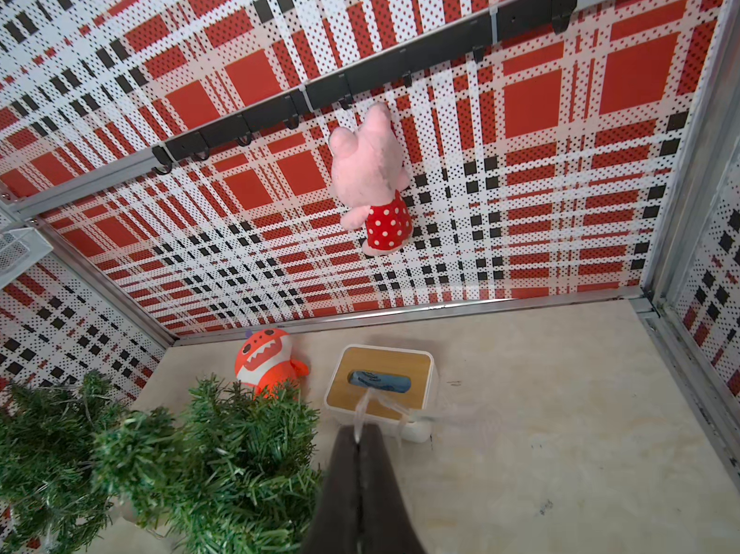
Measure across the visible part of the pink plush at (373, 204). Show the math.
Actual span ~ 17.4 cm
Endpoints: (357, 131), (385, 253)
Span in the image = sqrt((385 - 357)**2 + (253 - 131)**2) = 125 px
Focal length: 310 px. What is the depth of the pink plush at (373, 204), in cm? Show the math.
Distance = focal length * actual span / span in the image = 310 * 17.4 / 125 = 43.2 cm
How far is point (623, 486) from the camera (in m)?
0.39
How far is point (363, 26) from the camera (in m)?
0.39
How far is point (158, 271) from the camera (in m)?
0.79
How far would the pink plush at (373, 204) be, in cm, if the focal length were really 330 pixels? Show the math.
Distance = focal length * actual span / span in the image = 330 * 17.4 / 125 = 45.9 cm
